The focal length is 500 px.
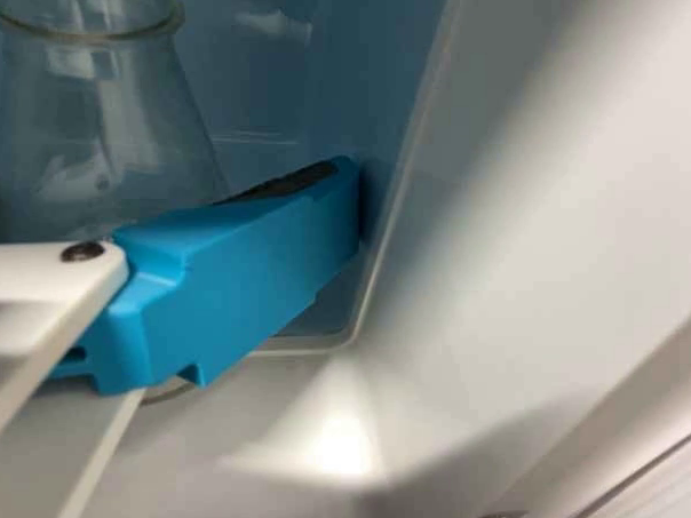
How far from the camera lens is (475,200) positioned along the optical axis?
3.93 inches

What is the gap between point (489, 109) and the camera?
95 millimetres

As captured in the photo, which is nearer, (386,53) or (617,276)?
(617,276)

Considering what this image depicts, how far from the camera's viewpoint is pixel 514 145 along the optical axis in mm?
88

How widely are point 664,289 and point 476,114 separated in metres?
0.05

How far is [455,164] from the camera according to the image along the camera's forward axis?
0.351 feet

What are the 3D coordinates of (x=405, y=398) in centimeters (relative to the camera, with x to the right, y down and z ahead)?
(1.6, 3.7, 13.2)

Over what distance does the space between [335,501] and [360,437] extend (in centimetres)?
2.0

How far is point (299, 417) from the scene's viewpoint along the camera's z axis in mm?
161

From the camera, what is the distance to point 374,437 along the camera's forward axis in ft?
0.50

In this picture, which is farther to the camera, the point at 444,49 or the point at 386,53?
the point at 386,53

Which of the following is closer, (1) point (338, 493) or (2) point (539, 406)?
(2) point (539, 406)

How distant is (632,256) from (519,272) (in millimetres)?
22

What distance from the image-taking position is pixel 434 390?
0.384 feet

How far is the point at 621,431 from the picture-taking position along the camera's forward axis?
0.259ft

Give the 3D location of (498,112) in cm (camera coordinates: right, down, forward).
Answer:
(2.8, -2.7, 9.3)
